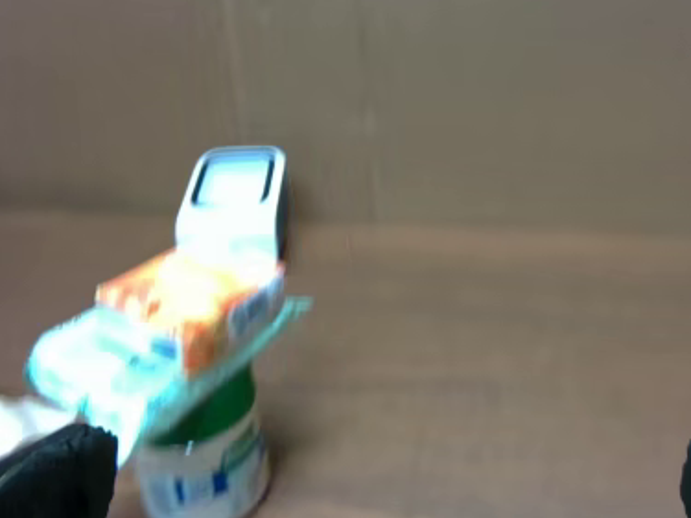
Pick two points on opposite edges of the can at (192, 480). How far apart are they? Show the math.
Physical size ≈ 6.9 cm
Opposite edges: (147, 513), (260, 431)
Size in pixels = √((260 - 147)² + (513 - 431)²) = 140 px
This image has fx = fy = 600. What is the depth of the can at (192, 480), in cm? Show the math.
Distance = focal length · physical size / size in pixels = 600 · 6.9 / 140 = 29.6 cm
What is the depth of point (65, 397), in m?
0.244
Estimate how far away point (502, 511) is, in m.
0.308
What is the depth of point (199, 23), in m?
0.613
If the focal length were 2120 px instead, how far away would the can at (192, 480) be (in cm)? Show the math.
Distance = focal length · physical size / size in pixels = 2120 · 6.9 / 140 = 104.5 cm
